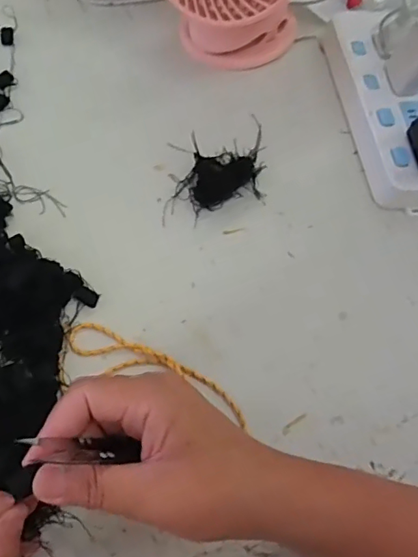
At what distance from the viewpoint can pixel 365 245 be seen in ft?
1.448

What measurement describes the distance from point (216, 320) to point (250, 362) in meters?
0.039

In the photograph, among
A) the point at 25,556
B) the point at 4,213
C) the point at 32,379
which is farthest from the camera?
the point at 4,213

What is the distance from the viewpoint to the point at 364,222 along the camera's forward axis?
45.0 cm

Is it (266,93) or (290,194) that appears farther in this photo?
(266,93)

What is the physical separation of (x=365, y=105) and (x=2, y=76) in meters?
0.321

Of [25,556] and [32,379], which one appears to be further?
[32,379]

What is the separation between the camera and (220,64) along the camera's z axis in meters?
0.517

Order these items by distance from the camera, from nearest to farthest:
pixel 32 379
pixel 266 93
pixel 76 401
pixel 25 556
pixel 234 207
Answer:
pixel 76 401 < pixel 25 556 < pixel 32 379 < pixel 234 207 < pixel 266 93

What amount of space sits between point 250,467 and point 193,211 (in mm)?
234

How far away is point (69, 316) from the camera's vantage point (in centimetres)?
36.2

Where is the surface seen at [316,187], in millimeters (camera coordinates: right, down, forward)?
(87, -76, 458)

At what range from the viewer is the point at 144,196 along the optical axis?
0.428 metres

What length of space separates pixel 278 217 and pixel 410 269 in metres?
0.111

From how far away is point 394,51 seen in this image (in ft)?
1.631

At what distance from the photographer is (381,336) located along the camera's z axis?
411 mm

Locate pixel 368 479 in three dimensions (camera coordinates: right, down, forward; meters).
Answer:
(0.081, 0.106, 0.284)

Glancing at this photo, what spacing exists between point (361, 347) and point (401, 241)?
4.10 inches

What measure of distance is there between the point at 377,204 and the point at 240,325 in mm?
168

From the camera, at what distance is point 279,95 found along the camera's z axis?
511 mm

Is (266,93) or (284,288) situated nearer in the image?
(284,288)

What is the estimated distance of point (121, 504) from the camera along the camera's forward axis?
0.224 m

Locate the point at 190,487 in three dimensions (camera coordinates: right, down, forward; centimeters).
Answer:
(-0.9, 9.4, 23.0)
